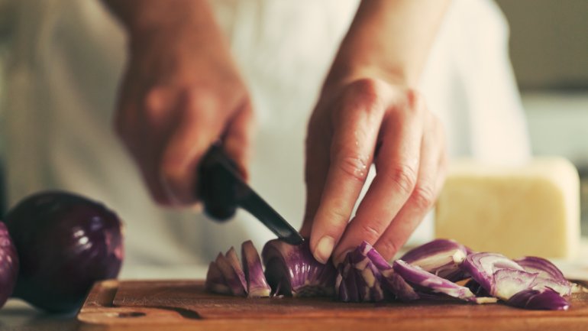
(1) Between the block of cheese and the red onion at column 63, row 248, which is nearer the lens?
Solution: The red onion
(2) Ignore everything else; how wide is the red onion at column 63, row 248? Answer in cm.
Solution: Around 7.0 cm
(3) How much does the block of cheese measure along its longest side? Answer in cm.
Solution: Around 11.4 cm
